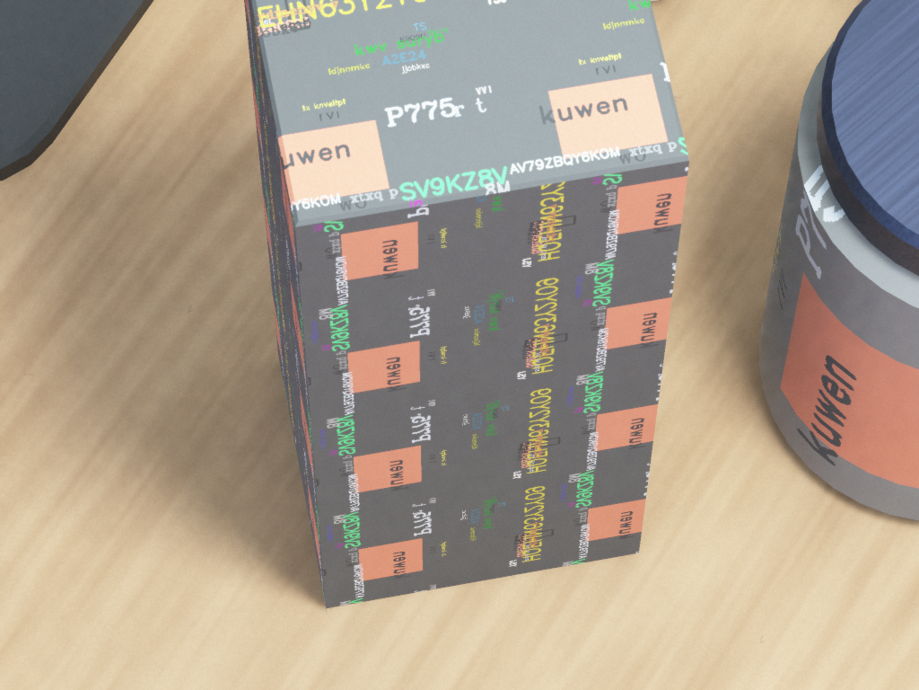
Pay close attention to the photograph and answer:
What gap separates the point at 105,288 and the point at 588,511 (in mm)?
141

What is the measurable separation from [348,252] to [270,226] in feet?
0.35

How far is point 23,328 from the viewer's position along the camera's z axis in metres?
0.91

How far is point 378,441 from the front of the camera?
2.609 ft

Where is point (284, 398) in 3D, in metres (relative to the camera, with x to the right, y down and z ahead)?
(-0.042, 0.013, 0.902)

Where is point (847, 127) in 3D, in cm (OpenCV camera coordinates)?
(8.1, -4.6, 78.1)

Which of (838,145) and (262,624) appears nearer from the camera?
(838,145)

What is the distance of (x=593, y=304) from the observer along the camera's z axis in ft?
2.47

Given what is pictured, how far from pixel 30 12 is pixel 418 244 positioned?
252 mm

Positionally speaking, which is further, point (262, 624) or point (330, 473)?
point (262, 624)

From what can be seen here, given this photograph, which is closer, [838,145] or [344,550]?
[838,145]

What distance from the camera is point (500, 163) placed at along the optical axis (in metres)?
0.70

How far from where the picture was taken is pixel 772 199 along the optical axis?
92.5 cm

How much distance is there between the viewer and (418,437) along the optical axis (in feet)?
2.62

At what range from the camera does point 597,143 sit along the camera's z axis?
2.308ft

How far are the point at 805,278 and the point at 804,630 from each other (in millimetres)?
99

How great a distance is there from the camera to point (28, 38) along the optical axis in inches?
36.71

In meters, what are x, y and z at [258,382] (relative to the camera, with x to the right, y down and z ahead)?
(-0.049, 0.009, 0.904)

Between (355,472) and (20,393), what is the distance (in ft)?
0.42

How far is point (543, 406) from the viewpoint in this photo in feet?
2.61

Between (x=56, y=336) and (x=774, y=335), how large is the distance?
176 millimetres
